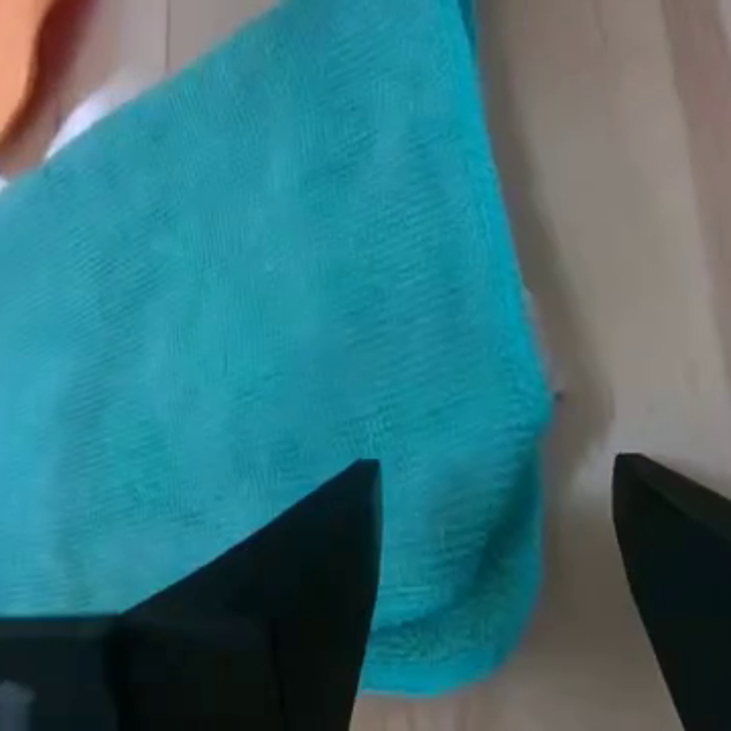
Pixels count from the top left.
Question: Is the teal towel at [216, 315] further left than the gripper is?
Answer: Yes.

Question: Advance the TCP 0.07 metres along its approach direction: would it remain short of the teal towel at [216, 315]?
Answer: No.

